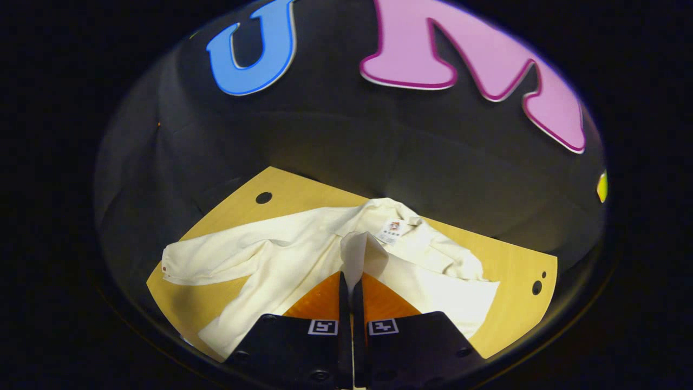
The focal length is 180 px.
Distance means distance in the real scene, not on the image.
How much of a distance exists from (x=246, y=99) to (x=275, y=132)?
12.7 centimetres

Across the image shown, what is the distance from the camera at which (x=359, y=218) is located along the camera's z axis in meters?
0.38

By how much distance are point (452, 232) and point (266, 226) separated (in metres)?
0.46

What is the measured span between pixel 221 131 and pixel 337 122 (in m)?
0.39

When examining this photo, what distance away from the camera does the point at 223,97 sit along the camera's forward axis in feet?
0.93

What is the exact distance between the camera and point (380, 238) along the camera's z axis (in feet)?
1.14

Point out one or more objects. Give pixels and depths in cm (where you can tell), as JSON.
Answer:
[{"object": "garment", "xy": [281, 255], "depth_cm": 32.2}, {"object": "yellowish wood-toned table", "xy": [520, 266]}]

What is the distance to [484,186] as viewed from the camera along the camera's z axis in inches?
9.23

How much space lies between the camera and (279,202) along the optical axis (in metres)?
0.46

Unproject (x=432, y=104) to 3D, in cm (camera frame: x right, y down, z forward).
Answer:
(11.0, -13.9, 17.3)

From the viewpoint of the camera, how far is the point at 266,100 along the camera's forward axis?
0.27 m

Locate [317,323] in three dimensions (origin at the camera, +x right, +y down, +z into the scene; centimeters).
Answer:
(-1.5, 6.8, 6.2)

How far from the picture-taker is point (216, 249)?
35.0cm

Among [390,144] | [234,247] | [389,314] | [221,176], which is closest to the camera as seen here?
[389,314]

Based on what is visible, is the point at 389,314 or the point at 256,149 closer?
the point at 389,314

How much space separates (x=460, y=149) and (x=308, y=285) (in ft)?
1.20

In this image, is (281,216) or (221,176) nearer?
(281,216)

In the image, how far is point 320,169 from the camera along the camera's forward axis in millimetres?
425
